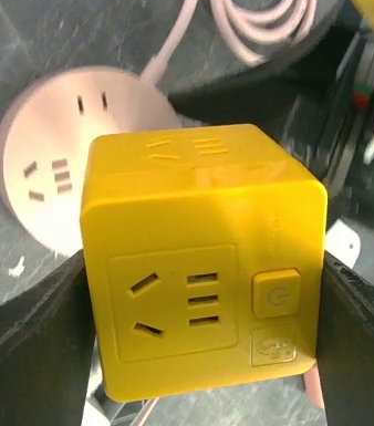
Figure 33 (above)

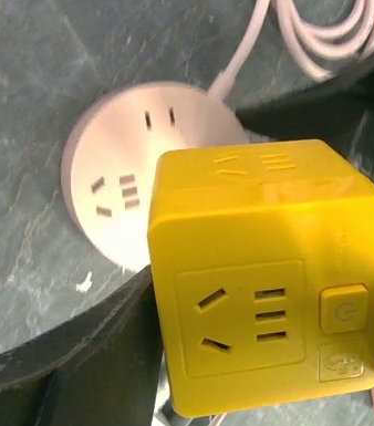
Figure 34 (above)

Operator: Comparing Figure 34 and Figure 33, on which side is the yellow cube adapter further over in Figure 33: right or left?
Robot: left
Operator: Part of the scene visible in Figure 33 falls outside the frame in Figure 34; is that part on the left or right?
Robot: right
